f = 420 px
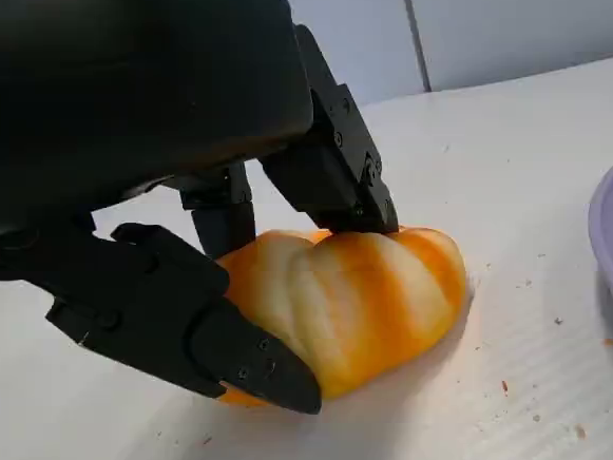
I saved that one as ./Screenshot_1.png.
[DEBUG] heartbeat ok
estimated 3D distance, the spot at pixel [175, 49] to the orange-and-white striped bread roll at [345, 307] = 0.09 m
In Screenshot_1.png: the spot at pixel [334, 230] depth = 0.16 m
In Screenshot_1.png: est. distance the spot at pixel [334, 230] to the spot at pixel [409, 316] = 0.04 m
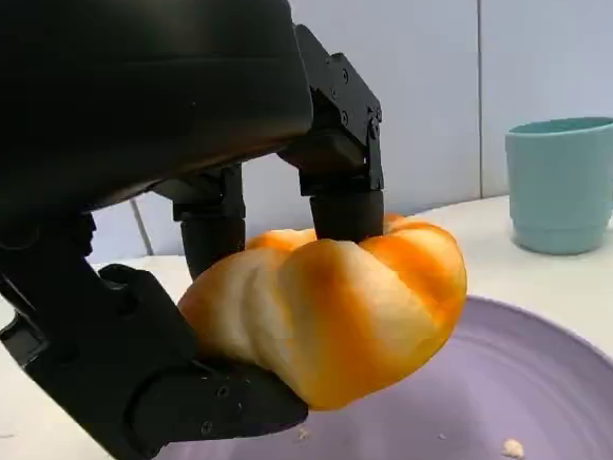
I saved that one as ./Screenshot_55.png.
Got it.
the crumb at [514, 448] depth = 0.16 m
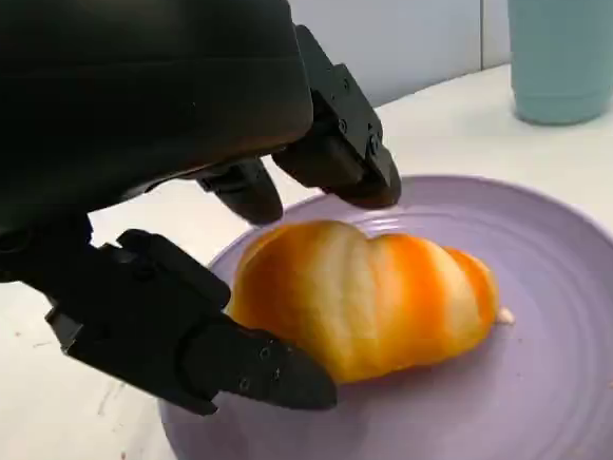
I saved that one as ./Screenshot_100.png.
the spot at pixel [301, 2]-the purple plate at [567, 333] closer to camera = the purple plate at [567, 333]
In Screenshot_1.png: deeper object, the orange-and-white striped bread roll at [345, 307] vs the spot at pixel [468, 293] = the spot at pixel [468, 293]
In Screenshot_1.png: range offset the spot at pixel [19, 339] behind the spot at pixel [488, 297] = 0.12 m
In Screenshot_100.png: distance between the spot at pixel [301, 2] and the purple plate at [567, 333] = 0.36 m
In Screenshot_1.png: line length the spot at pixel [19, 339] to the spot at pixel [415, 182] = 0.28 m
